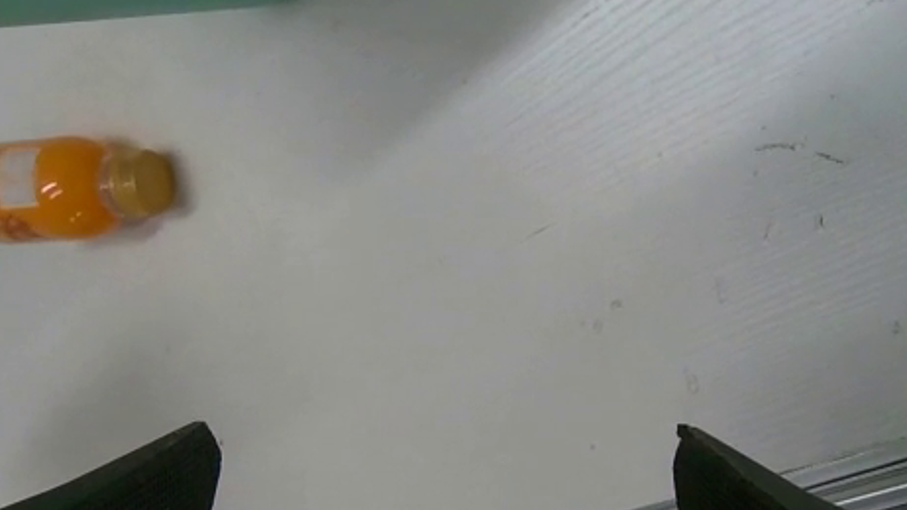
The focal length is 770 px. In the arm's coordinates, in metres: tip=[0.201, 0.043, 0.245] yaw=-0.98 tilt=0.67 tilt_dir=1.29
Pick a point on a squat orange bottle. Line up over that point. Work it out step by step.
Squat orange bottle: pixel (57, 187)
Where the gripper would land: (704, 215)
Error right in the image ≈ -0.358 m
Error up in the image ≈ -0.008 m, ignoring height (the point only appears above the landing spot because of the viewpoint)
Image right, in the arm's axes = (cos(yaw), sin(yaw)) = (cos(-0.98), sin(-0.98)) = (0.557, -0.830)
Image up, in the arm's axes = (-sin(yaw), cos(yaw)) = (0.830, 0.557)
Move = error right × image right + error up × image up = -0.358 × (0.557, -0.830) + (-0.008) × (0.830, 0.557) = (-0.206, 0.293) m
Goal = tip + move = (0.201, 0.043) + (-0.206, 0.293) = (-0.005, 0.336) m
Distance to move = √((-0.206)² + 0.293²) = 0.358 m
Lined up already (within 0.02 m)? 0.358 ≥ 0.02, so no
